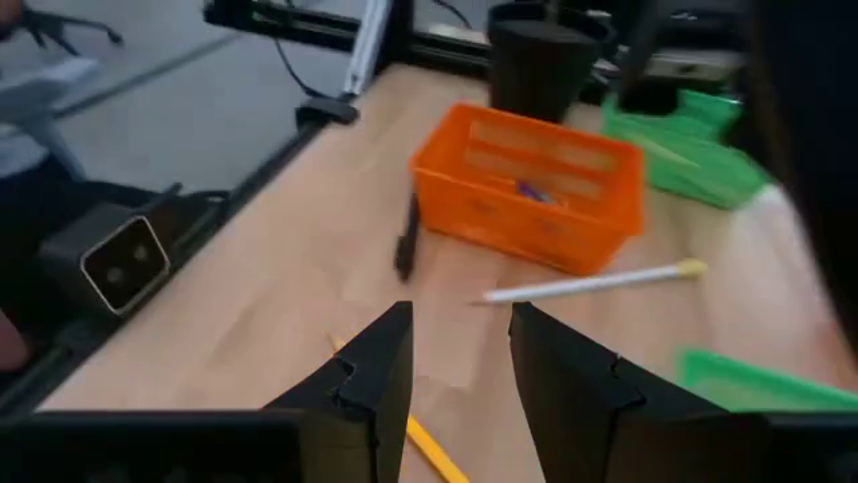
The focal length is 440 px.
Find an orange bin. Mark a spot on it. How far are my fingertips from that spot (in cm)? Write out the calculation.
Where the fingertips would meet: at (470, 317), depth ≈ 10.9 cm
Orange bin: at (528, 201), depth ≈ 26.5 cm
Ahead = object depth − fingertip depth = 26.5 − 10.9 = 15.6 cm
Right of the fingertips ≈ 5.1 cm
Down from the fingertips ≈ -4.4 cm
Distance = √(ahead² + right² + down²) = √(15.6² + 5.1² + (-4.4)²) = 17.0 cm
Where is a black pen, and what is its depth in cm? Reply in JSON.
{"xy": [406, 248], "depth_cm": 29.7}
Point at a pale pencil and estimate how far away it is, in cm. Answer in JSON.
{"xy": [589, 281], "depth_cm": 29.2}
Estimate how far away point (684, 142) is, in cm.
35.5
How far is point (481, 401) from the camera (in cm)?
22.8
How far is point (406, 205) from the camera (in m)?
0.342
